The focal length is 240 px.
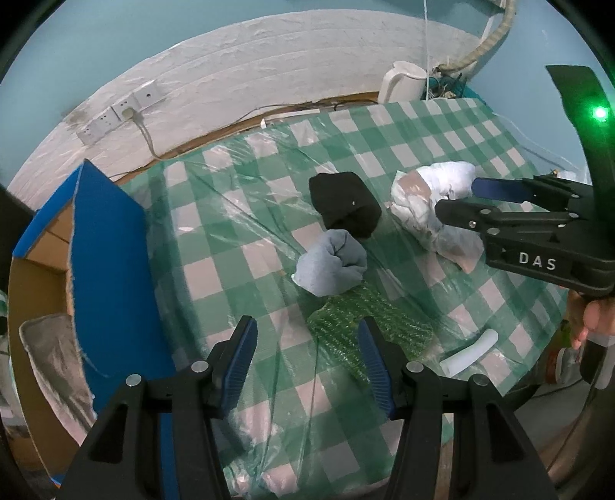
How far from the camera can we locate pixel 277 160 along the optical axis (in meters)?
0.26

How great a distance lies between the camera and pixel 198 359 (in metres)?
0.17

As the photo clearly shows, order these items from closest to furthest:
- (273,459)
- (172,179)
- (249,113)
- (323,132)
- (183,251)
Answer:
1. (273,459)
2. (183,251)
3. (172,179)
4. (323,132)
5. (249,113)

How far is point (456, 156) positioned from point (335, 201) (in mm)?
231

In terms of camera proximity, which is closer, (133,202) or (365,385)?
(365,385)

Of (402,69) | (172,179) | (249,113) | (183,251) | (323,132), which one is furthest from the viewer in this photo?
(249,113)

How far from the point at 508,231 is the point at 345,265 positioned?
130 millimetres

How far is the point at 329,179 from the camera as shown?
0.680 feet

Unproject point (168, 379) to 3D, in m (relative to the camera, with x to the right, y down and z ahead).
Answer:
(-0.053, 0.049, 0.068)

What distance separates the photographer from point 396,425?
6.18 inches

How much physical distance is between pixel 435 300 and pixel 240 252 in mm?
200

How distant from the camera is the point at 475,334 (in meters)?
0.19

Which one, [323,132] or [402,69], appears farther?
[402,69]

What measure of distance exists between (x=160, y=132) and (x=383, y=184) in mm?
784

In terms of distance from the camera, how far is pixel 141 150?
651mm

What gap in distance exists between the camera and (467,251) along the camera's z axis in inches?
7.88

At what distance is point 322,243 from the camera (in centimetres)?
18.1

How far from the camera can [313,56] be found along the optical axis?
586 millimetres

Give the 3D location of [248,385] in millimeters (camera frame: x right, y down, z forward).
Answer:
(-50, 113, 170)

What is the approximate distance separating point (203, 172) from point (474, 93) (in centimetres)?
121.5

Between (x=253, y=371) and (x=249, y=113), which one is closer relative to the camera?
(x=253, y=371)

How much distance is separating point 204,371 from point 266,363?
12.2 cm

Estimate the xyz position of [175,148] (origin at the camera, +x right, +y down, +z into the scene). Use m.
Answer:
(-0.493, -0.388, 0.729)
